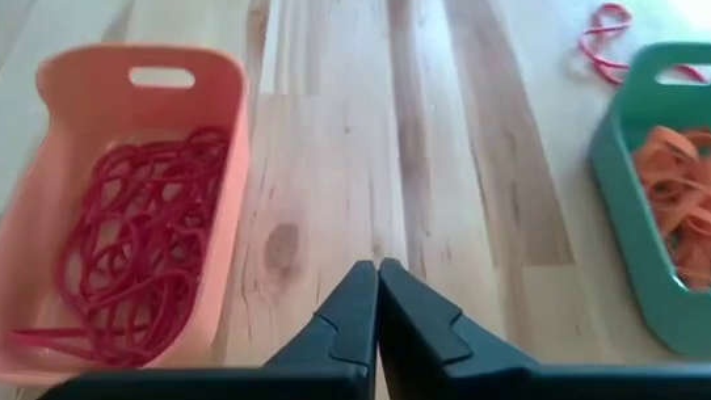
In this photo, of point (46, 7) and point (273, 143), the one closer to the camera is point (273, 143).
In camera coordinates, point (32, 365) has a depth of 0.176 m.
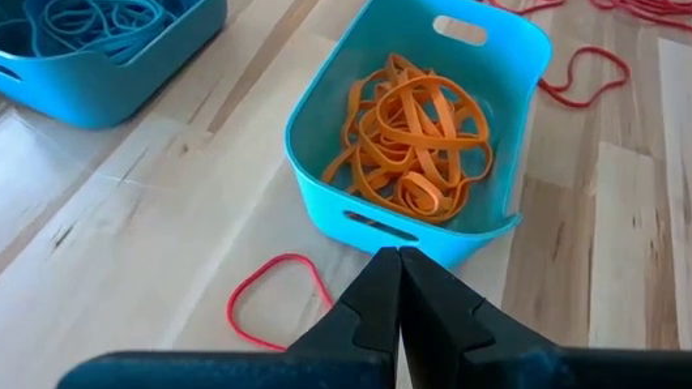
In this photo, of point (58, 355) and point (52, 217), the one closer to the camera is point (58, 355).
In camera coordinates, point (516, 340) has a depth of 0.059 m.
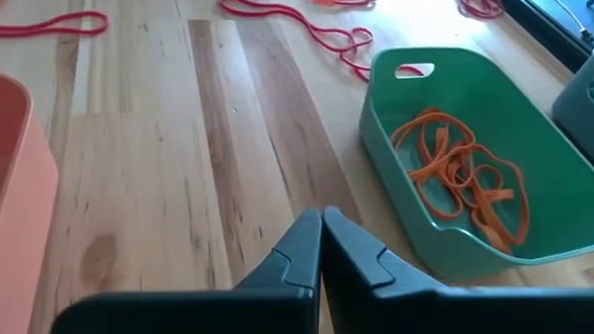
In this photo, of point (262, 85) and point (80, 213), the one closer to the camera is point (80, 213).
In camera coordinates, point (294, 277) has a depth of 0.062 m.
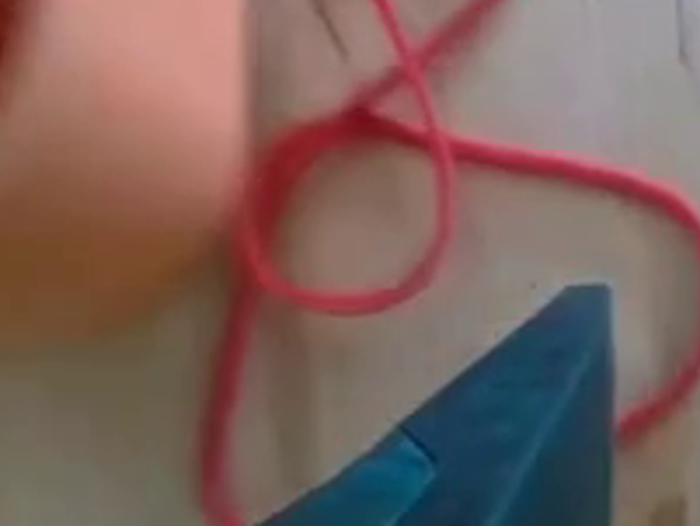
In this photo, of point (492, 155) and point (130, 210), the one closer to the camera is point (130, 210).
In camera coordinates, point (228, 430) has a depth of 0.155 m.
